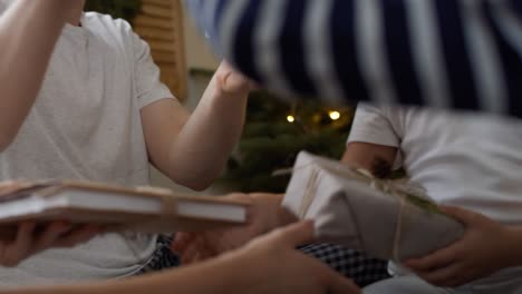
Estimate the real-world distance between the pine sprig on gift at pixel (389,174) and the kraft paper wrapped present at pixel (366,209). (in m) Digits only.
0.28

